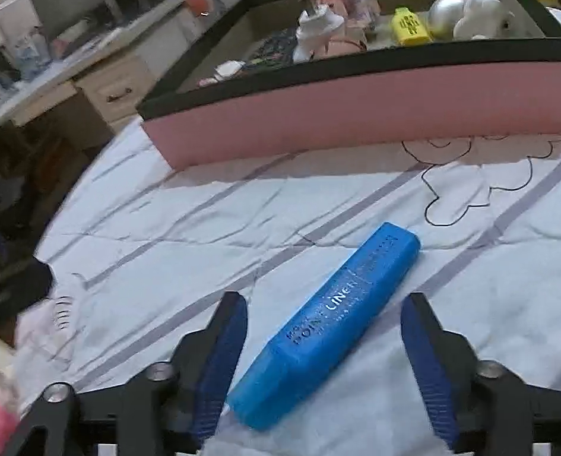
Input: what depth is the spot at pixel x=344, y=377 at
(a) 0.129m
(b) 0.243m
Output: a
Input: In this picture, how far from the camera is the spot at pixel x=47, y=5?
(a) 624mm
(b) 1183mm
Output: b
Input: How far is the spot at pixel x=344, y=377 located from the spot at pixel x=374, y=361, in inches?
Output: 0.5in.
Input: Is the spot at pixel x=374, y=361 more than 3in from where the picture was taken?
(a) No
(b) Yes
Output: b
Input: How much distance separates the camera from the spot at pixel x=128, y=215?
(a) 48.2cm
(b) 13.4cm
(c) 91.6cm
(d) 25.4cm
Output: d
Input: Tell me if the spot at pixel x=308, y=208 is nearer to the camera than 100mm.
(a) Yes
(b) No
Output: b
